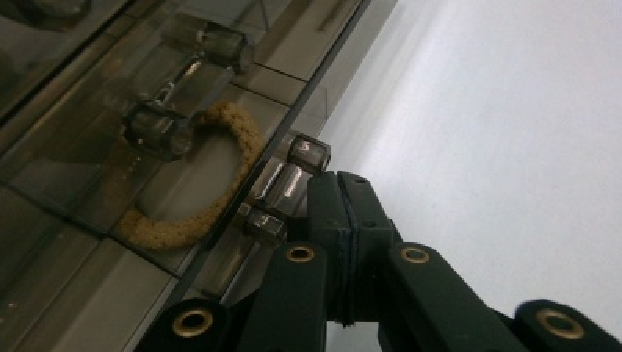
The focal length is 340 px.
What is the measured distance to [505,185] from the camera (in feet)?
0.396

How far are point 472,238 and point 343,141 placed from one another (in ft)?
0.184

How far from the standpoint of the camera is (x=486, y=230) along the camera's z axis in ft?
0.375

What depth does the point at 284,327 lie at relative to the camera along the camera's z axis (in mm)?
51

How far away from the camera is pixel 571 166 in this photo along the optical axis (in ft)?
0.403

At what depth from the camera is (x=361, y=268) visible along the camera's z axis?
0.076 metres

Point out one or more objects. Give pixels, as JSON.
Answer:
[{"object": "tan braided ring", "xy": [201, 191]}]

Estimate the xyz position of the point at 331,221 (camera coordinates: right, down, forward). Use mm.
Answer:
(5, 10, 77)

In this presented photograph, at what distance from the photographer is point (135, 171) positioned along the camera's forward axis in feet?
0.249

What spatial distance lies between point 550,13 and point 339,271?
0.160 m

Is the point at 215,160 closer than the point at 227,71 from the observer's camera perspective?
No

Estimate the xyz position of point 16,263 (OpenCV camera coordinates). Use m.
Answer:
(-0.053, 0.016, 0.059)

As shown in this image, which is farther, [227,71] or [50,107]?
[227,71]

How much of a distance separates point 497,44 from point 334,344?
139mm

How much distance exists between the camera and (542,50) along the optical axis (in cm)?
14.6

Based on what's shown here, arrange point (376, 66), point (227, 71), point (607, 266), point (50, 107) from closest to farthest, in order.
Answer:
point (50, 107), point (227, 71), point (607, 266), point (376, 66)

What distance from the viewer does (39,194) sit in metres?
0.058
